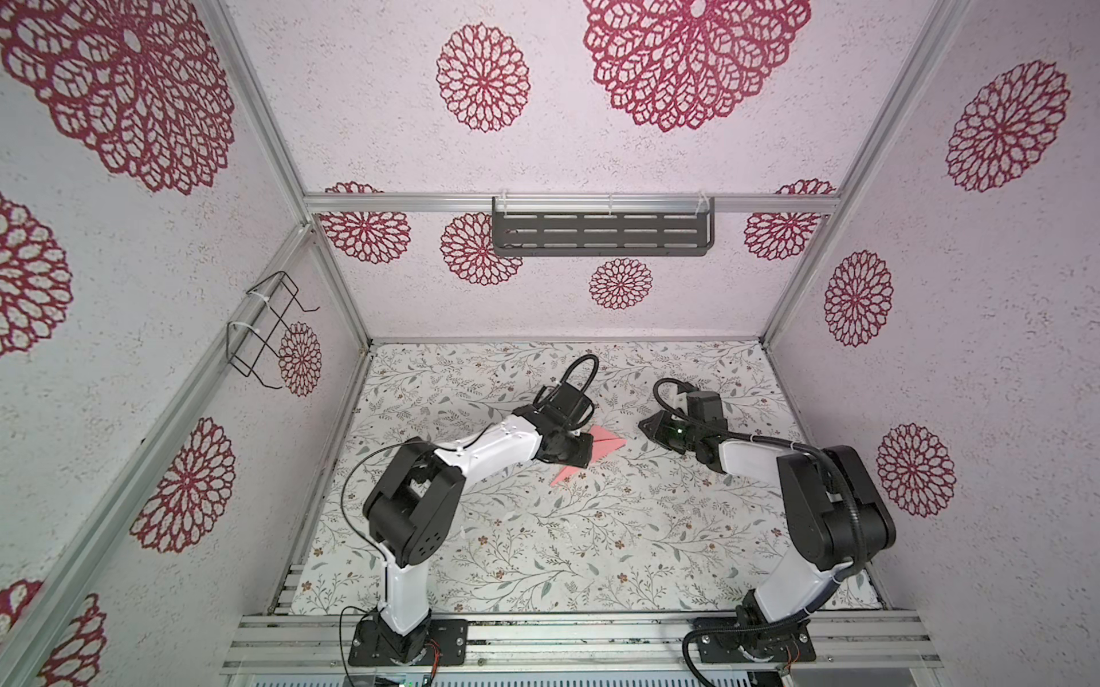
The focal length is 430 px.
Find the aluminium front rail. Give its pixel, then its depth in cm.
(280, 643), 76.6 cm
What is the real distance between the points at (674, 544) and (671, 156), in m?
0.804
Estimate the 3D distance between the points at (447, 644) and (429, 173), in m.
0.926
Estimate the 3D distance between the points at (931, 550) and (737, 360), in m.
0.585
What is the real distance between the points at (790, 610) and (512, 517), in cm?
51.8
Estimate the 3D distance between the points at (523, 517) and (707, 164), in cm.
85.1
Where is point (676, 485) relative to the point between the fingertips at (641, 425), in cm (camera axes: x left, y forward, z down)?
-7.1, -3.3, 13.1
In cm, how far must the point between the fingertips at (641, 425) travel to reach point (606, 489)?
17.0
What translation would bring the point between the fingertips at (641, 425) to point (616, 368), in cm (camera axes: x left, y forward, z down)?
2.9, 19.2, -13.5
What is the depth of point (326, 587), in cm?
81.9
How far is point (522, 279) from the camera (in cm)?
113.6
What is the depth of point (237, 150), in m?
0.768
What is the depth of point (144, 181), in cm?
59.2
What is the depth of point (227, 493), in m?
0.754
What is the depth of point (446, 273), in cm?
111.3
